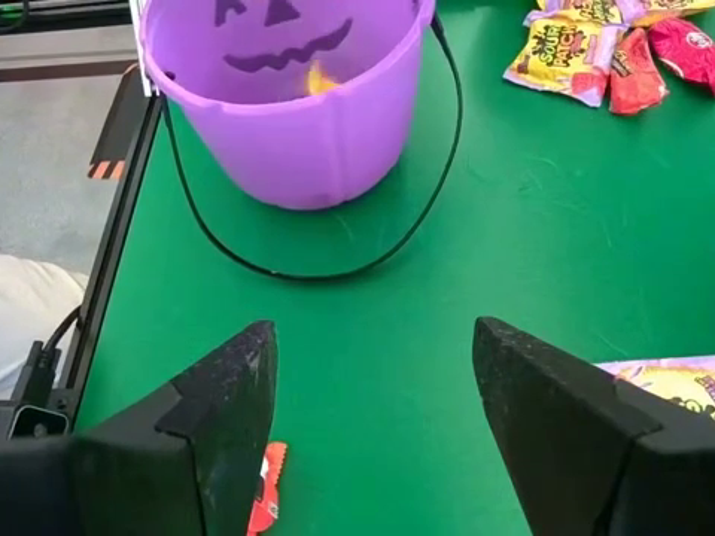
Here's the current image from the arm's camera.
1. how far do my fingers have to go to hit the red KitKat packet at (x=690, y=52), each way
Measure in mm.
270 millimeters right, then 81 millimeters up, then 306 millimeters forward
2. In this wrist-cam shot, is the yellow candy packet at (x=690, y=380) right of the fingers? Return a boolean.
true
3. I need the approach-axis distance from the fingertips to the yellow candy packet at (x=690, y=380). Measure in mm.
about 141 millimeters
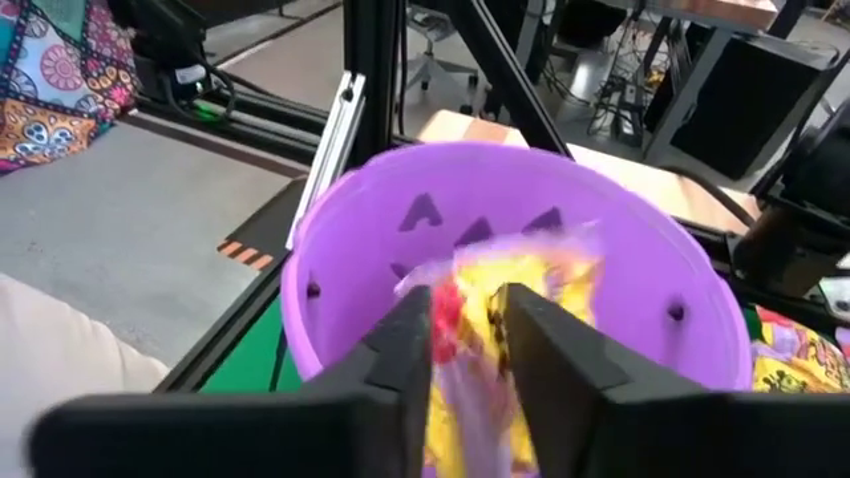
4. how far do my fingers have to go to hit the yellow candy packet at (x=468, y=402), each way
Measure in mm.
1 millimeter right, then 24 millimeters down, then 6 millimeters back
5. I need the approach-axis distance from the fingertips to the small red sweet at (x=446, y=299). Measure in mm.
about 10 millimeters
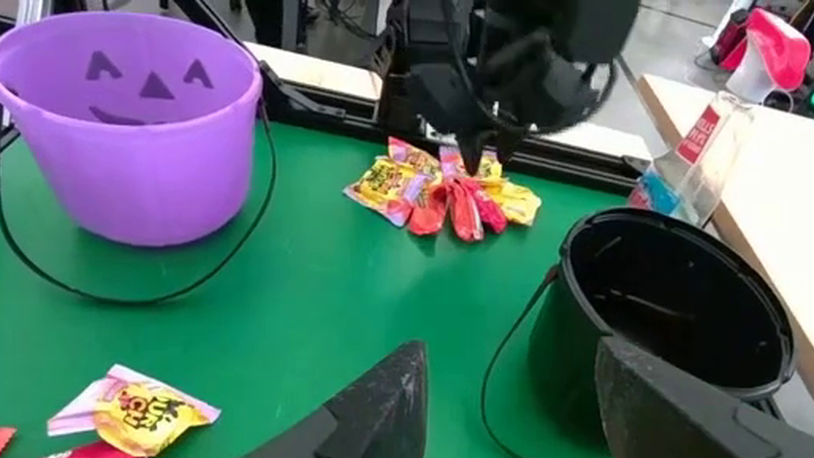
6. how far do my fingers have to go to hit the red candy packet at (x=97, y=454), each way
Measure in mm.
226 millimeters left, then 146 millimeters down, then 152 millimeters forward
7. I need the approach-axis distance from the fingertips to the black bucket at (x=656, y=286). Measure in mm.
about 335 millimeters
